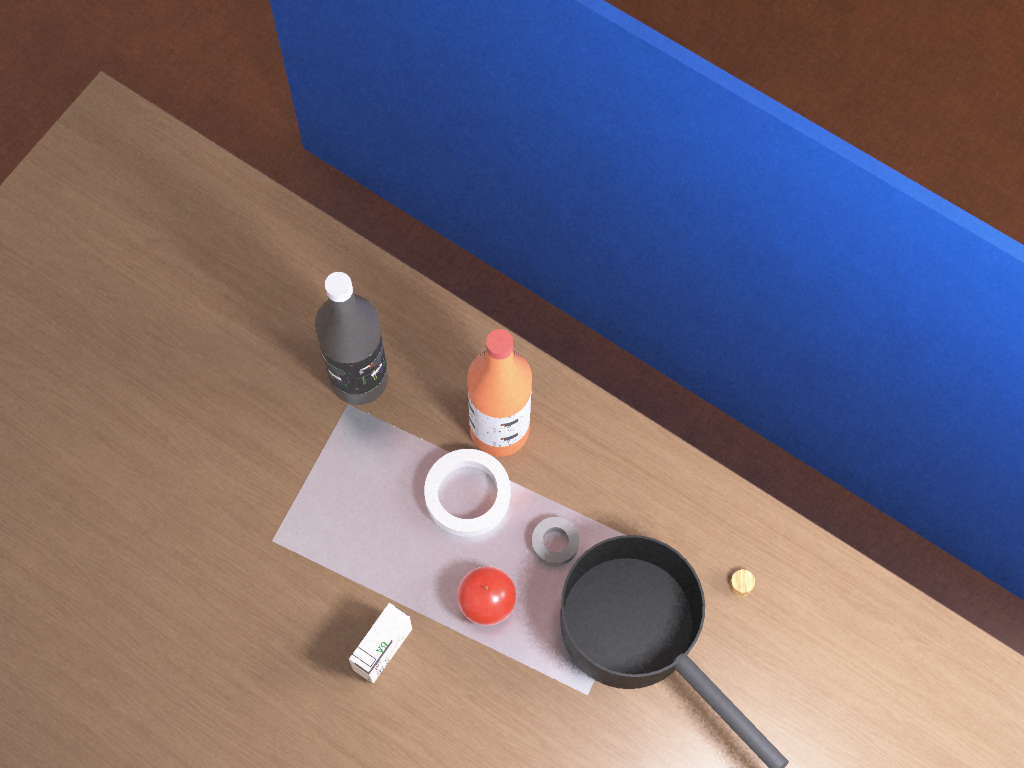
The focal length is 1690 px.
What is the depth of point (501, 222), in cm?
287.5
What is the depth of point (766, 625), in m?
2.073
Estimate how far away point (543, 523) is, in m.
2.096
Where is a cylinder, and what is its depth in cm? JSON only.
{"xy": [742, 583], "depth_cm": 206.8}
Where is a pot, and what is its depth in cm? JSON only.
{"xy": [644, 625], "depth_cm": 206.8}
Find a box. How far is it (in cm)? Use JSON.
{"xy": [380, 643], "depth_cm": 198.8}
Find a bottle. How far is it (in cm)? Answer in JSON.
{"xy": [351, 343], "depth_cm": 198.4}
